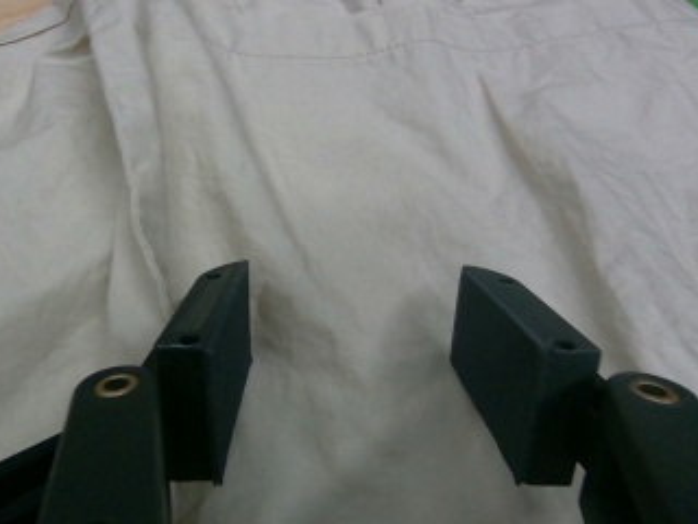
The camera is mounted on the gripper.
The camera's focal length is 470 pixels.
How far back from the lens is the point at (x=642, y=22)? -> 17.1 centimeters
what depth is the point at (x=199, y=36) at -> 14.9 centimeters
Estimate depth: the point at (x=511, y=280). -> 9.0 centimeters
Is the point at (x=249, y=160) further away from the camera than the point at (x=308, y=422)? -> Yes
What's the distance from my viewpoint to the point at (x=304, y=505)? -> 9.0 centimeters
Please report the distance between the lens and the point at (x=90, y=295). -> 10.4 centimeters
